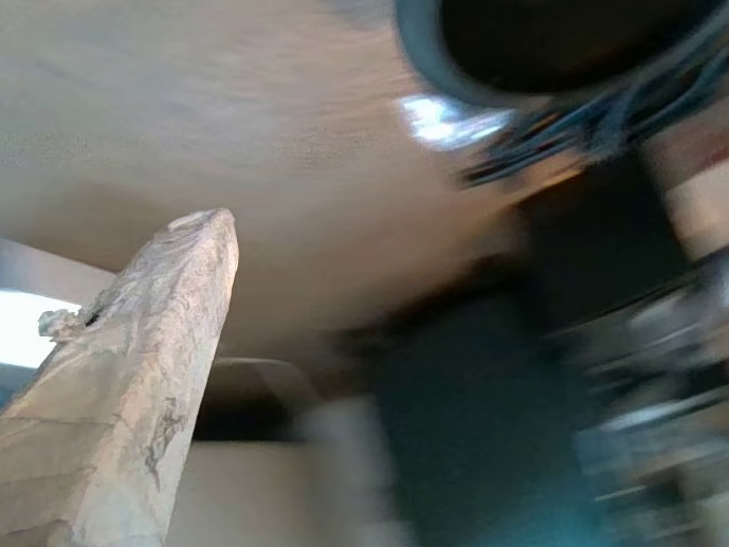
Depth of pixel [503, 346] from the viewer? about 1.338 meters
Depth of pixel [90, 50] from the viewer? about 0.678 meters
Depth of pixel [211, 109] from the viewer? about 0.793 meters
Depth of pixel [95, 220] from the viewer? about 0.929 meters
Depth of pixel [581, 308] from the viewer? about 1.117 meters
Depth of pixel [666, 343] from the viewer? about 1.112 meters
Pixel [95, 220] is how far from pixel [90, 50]? about 0.301 meters
